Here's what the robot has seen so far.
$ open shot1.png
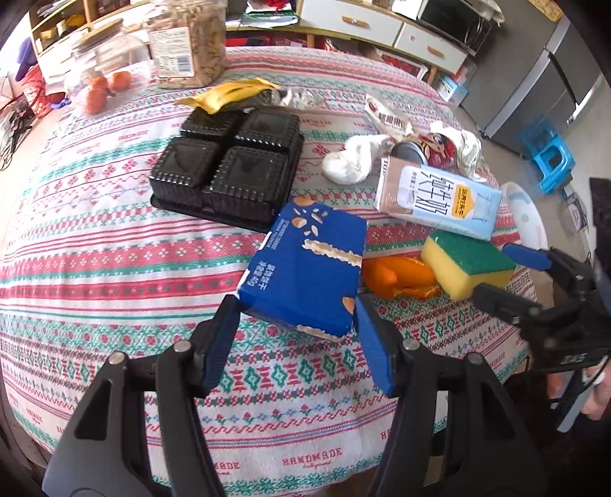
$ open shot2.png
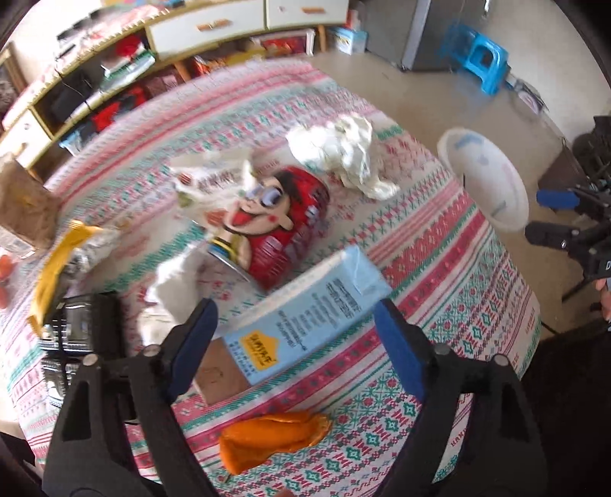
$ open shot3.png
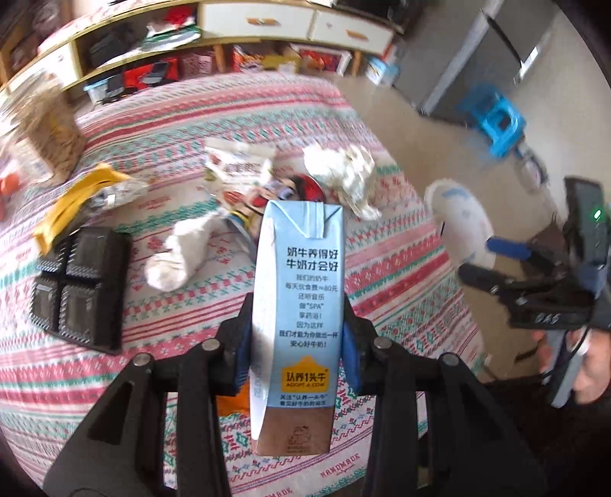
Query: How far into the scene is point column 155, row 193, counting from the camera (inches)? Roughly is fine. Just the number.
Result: 8
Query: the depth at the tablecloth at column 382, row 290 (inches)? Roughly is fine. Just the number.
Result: 9
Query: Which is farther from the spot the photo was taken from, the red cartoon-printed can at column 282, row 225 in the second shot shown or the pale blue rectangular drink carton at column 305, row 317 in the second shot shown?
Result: red cartoon-printed can
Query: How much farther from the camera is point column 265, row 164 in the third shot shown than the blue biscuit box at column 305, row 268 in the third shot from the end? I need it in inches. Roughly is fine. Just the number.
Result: 5
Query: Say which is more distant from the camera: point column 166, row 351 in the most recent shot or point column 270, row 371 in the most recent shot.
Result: point column 166, row 351 in the most recent shot
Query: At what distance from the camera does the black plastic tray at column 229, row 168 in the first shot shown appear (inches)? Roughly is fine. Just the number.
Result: 6
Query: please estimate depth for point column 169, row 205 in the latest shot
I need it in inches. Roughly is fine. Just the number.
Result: 8
